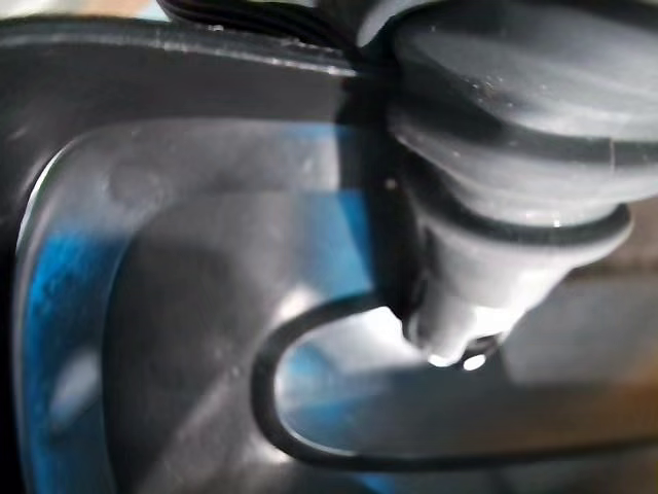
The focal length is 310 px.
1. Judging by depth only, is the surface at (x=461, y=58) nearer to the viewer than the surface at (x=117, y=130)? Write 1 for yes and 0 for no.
1
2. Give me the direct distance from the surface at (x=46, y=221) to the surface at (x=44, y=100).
3.7 cm
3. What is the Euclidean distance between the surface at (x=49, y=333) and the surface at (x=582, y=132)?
15.7 cm
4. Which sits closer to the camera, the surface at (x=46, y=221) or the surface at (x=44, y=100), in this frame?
the surface at (x=44, y=100)
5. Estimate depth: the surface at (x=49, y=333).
10.6 cm
